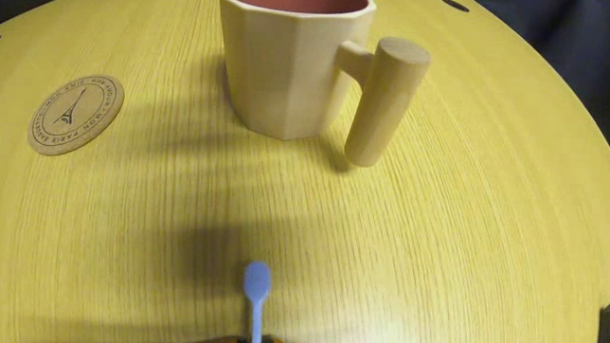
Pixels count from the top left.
Operator: How far is the round Eiffel-tower cork coaster at column 76, row 114 from where the picture was taken, in cm? Answer in JSON.
Robot: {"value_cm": 18.8}
Operator: the depth at pixel column 433, row 225, in cm? Answer in JSON.
Robot: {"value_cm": 17.6}
Operator: The beige mug at column 294, row 55 is how far from the camera, in cm? Answer in JSON.
Robot: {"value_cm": 13.2}
Operator: Depth order question: does the pale-blue toothbrush at column 256, row 292 come after pixel column 107, row 85 going away from the camera? Answer in JSON.
Robot: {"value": false}
Operator: I'm wondering how far pixel column 9, row 90 is from the round Eiffel-tower cork coaster at column 76, row 114. (Unit: cm) Answer in JSON.
Robot: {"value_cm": 14.2}
Operator: Tell me which of pixel column 174, row 85 and pixel column 24, row 323 sits nearer to the lens. Answer in JSON.
Robot: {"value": "pixel column 24, row 323"}
